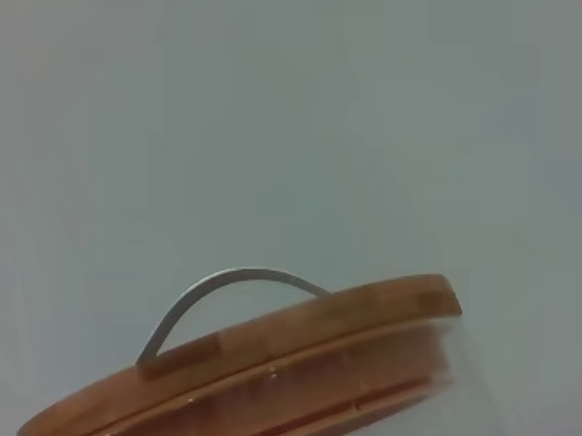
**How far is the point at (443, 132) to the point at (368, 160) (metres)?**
Approximately 0.031 m

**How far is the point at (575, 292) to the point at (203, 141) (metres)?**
Approximately 0.152 m

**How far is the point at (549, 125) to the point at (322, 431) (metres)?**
Approximately 0.170 m

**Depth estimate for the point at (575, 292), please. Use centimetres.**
Approximately 39.9 cm

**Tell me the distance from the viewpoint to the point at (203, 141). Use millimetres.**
Approximately 403 mm

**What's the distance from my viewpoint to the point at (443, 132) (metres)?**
Approximately 0.405 m

